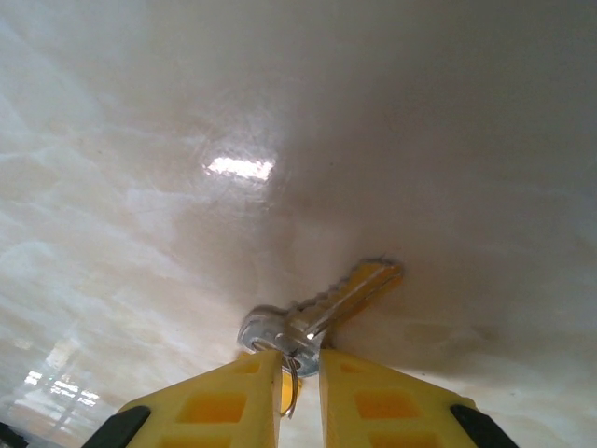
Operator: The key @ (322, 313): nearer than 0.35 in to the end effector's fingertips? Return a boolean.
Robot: False
